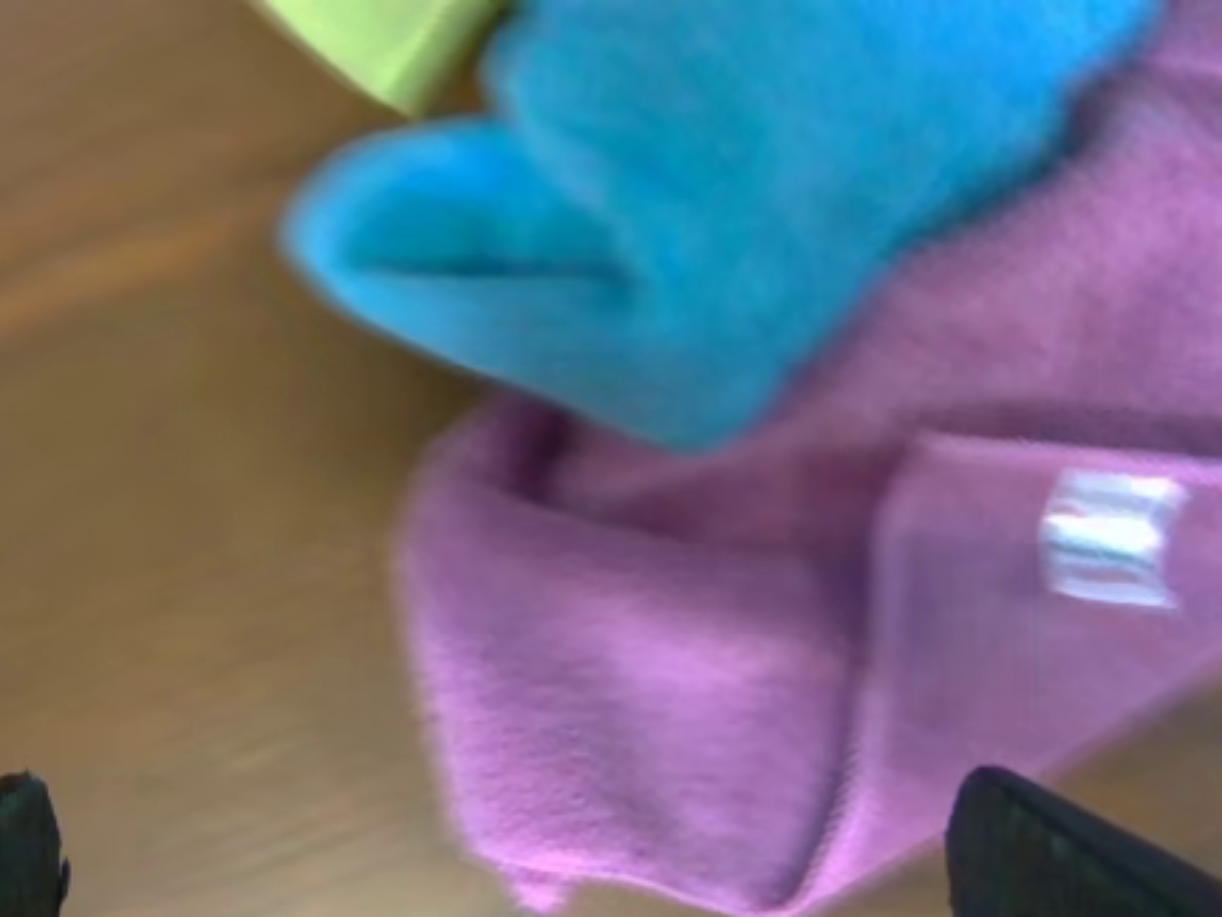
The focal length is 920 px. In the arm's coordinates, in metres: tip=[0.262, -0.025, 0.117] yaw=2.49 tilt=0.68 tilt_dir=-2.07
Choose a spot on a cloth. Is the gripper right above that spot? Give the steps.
Cloth: pixel (759, 632)
Going straight down, the gripper lands at: (548, 787)
Offset right in the picture ≈ 0.048 m
Offset up in the picture ≈ 0.034 m
Picture right, in the arm's axes = (cos(yaw), sin(yaw)) = (cos(2.49), sin(2.49)) = (-0.795, 0.606)
Picture up, in the arm's axes = (-sin(yaw), cos(yaw)) = (-0.606, -0.795)
Move = offset right × picture right + offset up × picture up = 0.048 × (-0.795, 0.606) + 0.034 × (-0.606, -0.795) = (-0.059, 0.002) m
Target = tip + move = (0.262, -0.025) + (-0.059, 0.002) = (0.203, -0.023) m
Distance to move = √((-0.059)² + 0.002²) = 0.059 m
Lined up (within 0.02 m)? 0.059 ≥ 0.02, so no
